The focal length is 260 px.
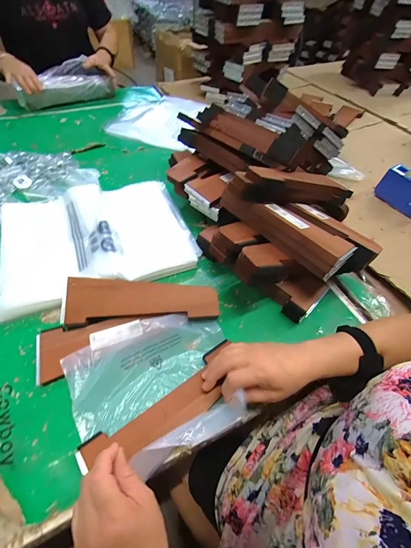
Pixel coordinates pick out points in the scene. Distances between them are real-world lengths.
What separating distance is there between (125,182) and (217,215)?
30.5cm

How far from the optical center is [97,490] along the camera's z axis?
0.811 ft

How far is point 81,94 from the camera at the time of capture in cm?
87.5

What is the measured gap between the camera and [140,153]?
761mm

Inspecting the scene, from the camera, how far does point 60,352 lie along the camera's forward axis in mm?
401

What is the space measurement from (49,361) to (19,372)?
0.048 m

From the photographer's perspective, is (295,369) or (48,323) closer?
(295,369)

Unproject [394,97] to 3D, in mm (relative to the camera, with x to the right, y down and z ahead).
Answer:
(795, -742, 1101)

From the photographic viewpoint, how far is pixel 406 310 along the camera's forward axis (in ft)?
1.612

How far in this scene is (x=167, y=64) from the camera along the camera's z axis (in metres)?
1.089

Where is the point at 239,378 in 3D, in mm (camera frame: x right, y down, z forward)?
(43, 133, 334)

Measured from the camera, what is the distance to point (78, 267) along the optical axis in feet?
1.565

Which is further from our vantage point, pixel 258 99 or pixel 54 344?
pixel 258 99

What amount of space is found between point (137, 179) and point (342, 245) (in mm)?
540

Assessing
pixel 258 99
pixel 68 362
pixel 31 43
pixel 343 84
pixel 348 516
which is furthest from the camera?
pixel 343 84

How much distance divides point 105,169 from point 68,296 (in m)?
0.420

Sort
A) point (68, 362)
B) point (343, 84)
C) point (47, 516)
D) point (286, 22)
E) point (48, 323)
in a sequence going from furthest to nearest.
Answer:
point (343, 84), point (286, 22), point (48, 323), point (68, 362), point (47, 516)

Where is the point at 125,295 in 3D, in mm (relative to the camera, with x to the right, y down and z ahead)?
(-133, 36, 435)

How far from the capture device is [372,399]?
27.8cm

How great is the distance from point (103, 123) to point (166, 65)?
1.594 feet

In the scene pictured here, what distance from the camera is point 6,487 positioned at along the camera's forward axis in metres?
0.310

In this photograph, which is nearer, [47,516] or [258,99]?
[47,516]

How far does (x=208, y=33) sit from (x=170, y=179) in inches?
25.48
